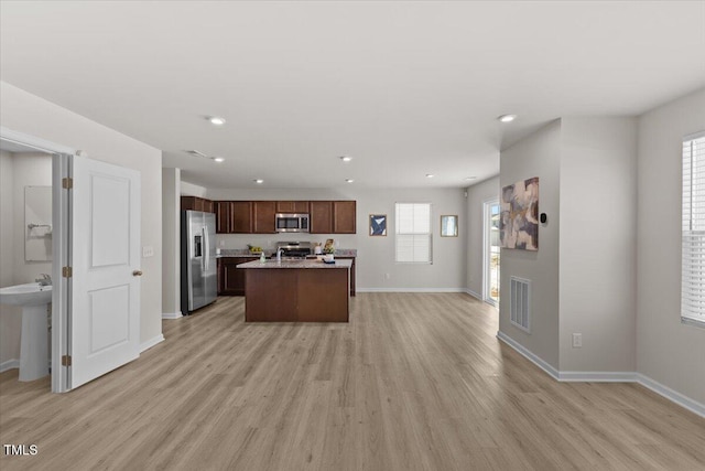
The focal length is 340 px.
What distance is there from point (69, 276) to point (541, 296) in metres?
4.58

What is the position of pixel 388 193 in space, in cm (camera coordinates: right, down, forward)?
(87, -101, 816)

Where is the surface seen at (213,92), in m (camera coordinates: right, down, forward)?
(-1.10, -1.13, 2.67)

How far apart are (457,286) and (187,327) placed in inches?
231

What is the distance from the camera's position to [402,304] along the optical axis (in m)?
6.76

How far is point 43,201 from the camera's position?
12.2 ft

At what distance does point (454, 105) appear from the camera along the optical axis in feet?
9.59

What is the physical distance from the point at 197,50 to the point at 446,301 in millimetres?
6292

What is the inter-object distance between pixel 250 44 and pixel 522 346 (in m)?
4.07

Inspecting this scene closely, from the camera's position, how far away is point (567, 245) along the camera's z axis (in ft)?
10.6

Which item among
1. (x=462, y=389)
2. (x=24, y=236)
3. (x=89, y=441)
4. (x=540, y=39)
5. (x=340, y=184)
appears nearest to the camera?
(x=540, y=39)

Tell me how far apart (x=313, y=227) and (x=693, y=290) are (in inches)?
253

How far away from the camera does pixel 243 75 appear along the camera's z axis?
7.85 ft

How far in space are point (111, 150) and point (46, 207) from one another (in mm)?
984

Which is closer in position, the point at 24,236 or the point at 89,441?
the point at 89,441

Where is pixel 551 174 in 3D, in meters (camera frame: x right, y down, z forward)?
(1.99, -0.61, 3.38)

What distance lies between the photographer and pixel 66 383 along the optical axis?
3012mm

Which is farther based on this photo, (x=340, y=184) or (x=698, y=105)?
(x=340, y=184)

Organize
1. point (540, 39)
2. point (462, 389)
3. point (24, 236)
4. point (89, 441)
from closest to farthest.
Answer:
point (540, 39) → point (89, 441) → point (462, 389) → point (24, 236)

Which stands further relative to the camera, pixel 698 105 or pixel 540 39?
pixel 698 105

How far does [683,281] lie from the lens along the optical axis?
9.06 feet

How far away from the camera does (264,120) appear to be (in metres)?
3.34

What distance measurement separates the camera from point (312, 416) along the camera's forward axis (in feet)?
8.49
